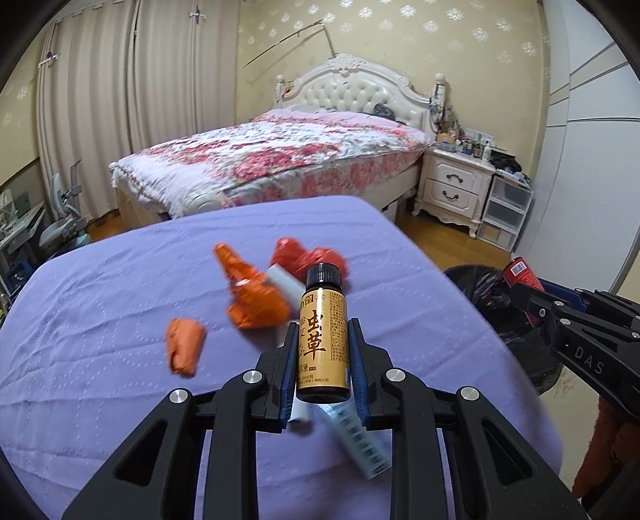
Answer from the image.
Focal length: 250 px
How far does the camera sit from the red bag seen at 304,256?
23.7 cm, roughly.

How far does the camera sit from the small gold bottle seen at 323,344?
9.8 cm, roughly.

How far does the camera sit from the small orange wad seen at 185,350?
16.9 cm, roughly.

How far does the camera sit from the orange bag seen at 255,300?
17.7 cm, roughly.

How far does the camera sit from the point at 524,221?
132.1 cm, roughly.

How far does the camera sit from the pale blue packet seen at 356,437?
12.2 cm, roughly.

